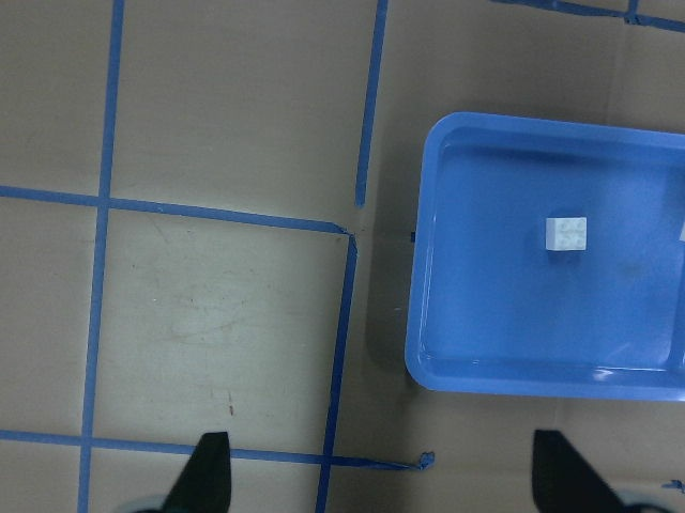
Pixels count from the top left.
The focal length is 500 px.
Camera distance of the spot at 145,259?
46.5 cm

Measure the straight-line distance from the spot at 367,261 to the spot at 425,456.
20.7 cm

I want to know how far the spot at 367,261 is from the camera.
48.1 cm

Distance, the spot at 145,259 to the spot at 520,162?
36.4 cm

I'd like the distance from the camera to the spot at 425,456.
50.4 cm

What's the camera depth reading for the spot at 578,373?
48.5 cm

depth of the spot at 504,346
49.4 cm

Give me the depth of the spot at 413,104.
46.4 cm

